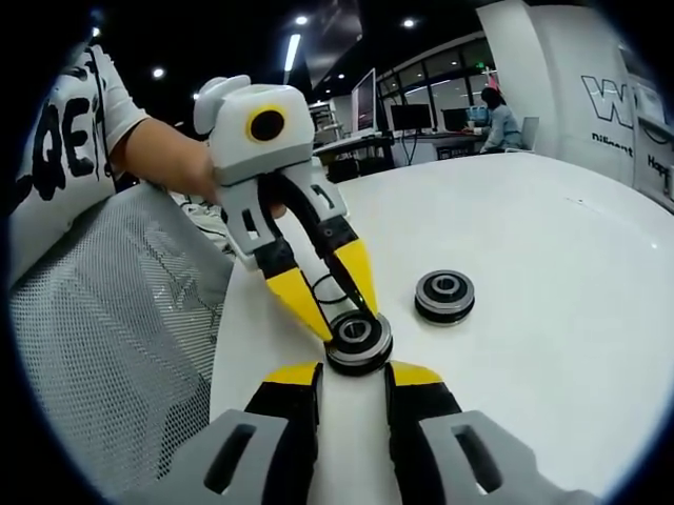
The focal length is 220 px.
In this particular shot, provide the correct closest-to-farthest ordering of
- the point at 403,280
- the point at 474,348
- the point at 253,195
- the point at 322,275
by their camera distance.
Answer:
the point at 474,348 → the point at 253,195 → the point at 403,280 → the point at 322,275

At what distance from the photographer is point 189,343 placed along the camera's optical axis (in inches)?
6.54

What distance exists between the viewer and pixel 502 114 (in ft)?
4.215

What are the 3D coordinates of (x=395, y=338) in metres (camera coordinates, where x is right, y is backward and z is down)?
(0.031, -0.138, 0.052)

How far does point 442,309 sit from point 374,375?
0.058 metres

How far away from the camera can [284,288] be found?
120 millimetres

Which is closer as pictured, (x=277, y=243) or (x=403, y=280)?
(x=277, y=243)

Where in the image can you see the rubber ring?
(360, 366)

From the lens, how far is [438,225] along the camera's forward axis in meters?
0.258

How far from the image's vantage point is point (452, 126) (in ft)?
8.237

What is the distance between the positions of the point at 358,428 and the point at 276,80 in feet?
14.730

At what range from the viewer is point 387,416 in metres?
0.093

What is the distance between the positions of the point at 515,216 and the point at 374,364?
0.273 meters

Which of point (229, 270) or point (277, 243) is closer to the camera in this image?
point (277, 243)

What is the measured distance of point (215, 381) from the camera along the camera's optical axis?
12.7 centimetres

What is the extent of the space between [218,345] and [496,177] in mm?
579

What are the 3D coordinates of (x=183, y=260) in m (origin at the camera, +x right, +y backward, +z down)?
(-0.202, -0.221, 0.002)

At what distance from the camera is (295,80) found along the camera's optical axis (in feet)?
9.996
